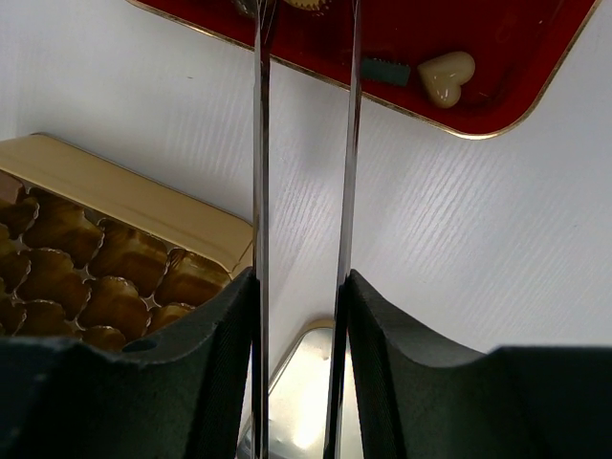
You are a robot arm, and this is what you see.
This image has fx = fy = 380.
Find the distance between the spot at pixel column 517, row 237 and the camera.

about 0.234 m

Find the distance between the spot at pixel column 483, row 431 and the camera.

about 0.039 m

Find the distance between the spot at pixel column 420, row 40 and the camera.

about 0.198 m

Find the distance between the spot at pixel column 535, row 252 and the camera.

about 0.237 m

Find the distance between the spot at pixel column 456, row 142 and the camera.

about 0.217 m

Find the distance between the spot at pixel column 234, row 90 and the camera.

about 0.222 m

